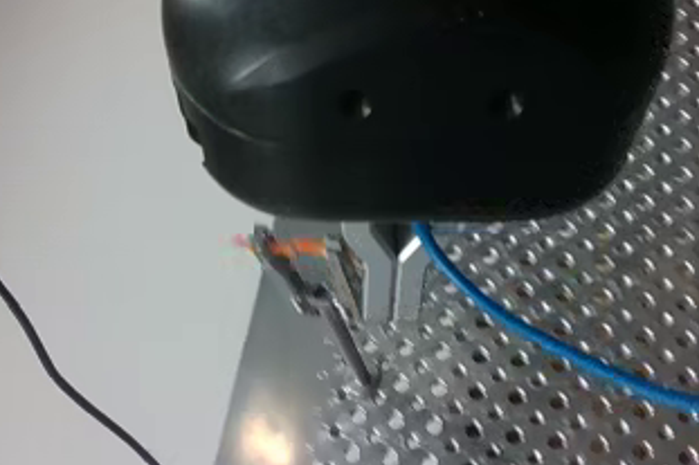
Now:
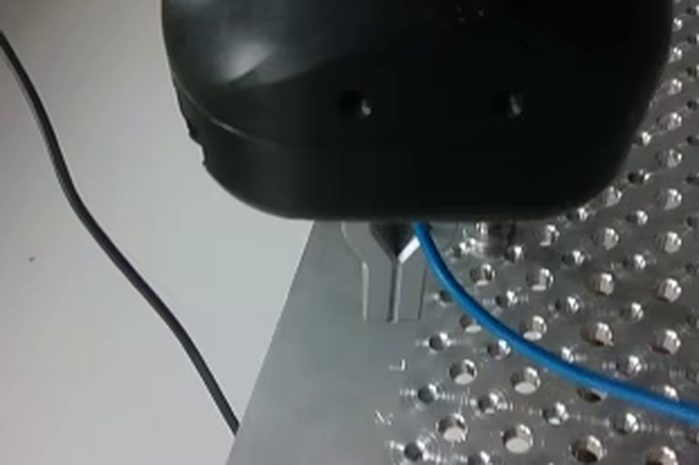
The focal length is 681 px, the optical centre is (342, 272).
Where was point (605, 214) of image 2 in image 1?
[441, 368]
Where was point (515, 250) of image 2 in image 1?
[382, 396]
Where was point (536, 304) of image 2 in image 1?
[394, 442]
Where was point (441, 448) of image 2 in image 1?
out of view
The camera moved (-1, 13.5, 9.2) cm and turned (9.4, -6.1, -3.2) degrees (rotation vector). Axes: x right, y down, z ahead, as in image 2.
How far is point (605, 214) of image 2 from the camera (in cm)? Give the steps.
Match in image 1: (441, 368)
Lens distortion: small
With the camera's turn undone = (441, 368) rotated by (-9.4, 6.1, 3.2) degrees = (513, 497)
Parallax in y = 497 - 214 = 283 px
Pixels from centre = 497 - 272 = 225 px
Depth = (focal length * move down - pixels from centre * move ahead) / parallax = (681 * 13.5 - 225 * 9.2) / 283 = (9193.5 - 2070) / 283 = 7123.5 / 283 = 25.2 cm
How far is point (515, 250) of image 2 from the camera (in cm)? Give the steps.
Match in image 1: (382, 396)
Lens distortion: small
With the camera's turn undone = (382, 396) rotated by (-9.4, 6.1, 3.2) degrees = (448, 523)
Parallax in y = 523 - 250 = 273 px
Pixels from centre = 523 - 272 = 251 px
Depth = (focal length * move down - pixels from centre * move ahead) / parallax = (681 * 13.5 - 251 * 9.2) / 273 = (9193.5 - 2309.2) / 273 = 6884.3 / 273 = 25.2 cm
